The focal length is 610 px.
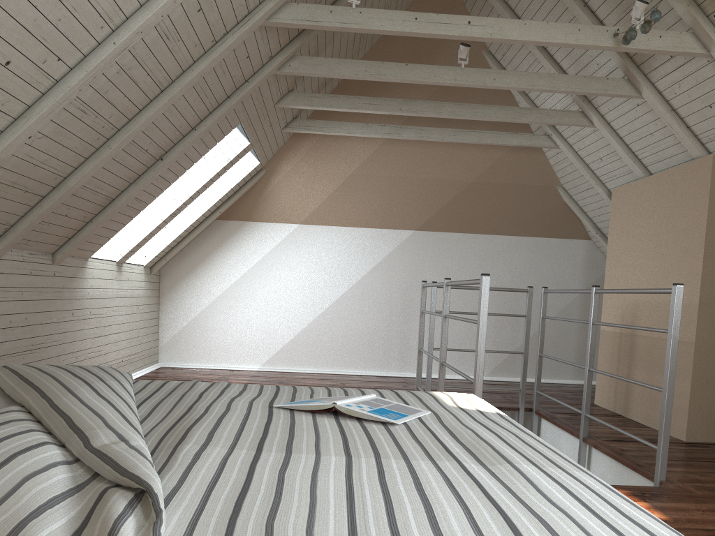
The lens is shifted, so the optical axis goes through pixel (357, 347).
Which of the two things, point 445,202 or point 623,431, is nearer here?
point 623,431

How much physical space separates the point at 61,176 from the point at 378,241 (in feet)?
10.4

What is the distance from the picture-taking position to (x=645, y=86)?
3295mm

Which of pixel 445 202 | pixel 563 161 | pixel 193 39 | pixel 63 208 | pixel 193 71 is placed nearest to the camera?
pixel 193 39

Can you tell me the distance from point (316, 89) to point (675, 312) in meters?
2.87

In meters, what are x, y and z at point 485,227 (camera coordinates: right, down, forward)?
(1.12, -1.05, 5.37)

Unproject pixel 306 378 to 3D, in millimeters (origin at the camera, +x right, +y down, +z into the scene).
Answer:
(-424, 255, 5074)

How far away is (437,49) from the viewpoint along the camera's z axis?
4.40m

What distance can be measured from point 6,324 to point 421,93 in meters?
3.29

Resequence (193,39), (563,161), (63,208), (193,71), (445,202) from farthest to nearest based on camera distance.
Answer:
(445,202), (563,161), (63,208), (193,71), (193,39)

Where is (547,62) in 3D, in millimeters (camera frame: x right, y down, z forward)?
(1193, -1790, 3850)

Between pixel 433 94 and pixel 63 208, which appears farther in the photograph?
pixel 433 94

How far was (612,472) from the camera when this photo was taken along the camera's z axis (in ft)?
10.2

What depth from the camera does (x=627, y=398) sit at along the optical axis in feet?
13.2

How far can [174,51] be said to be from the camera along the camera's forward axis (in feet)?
7.88

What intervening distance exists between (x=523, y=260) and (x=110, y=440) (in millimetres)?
5005

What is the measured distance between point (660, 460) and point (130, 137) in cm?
263

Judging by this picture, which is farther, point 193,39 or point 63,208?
point 63,208

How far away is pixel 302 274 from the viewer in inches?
211

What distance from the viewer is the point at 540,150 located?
4911mm

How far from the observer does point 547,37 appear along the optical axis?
8.95 ft

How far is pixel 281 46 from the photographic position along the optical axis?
3.15 m

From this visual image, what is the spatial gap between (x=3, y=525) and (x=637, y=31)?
3125mm
